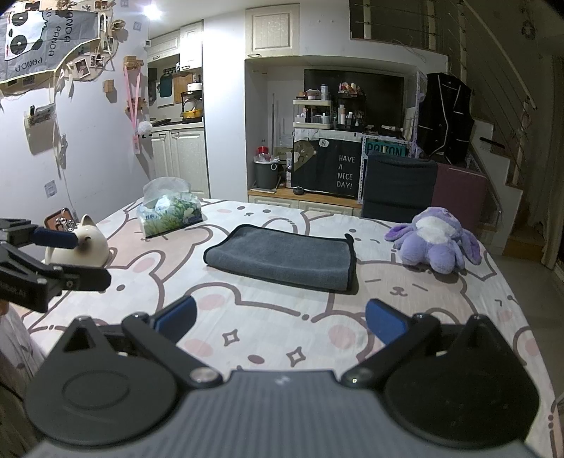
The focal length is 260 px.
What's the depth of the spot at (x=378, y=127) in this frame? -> It's about 2.18m away.
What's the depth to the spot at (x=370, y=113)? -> Somewhere near 2.15m.
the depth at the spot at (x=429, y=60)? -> Its depth is about 1.40m.
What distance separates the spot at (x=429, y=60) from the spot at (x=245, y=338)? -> Estimated: 2.17m.
